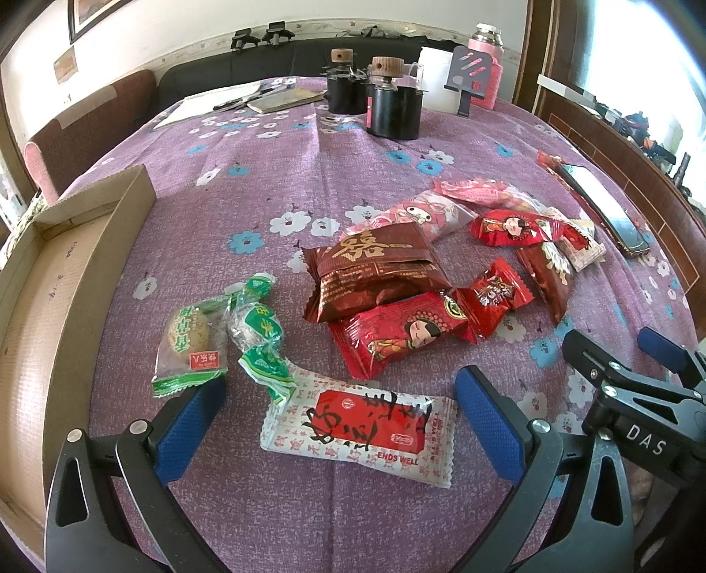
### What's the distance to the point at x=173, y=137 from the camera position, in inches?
11.8 inches

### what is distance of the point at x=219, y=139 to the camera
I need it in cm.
27.0 centimeters

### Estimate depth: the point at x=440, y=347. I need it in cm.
12.0 centimeters

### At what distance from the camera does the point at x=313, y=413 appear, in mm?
92 millimeters

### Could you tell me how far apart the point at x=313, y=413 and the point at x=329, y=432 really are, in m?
0.010 meters

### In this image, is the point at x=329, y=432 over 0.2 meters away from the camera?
no

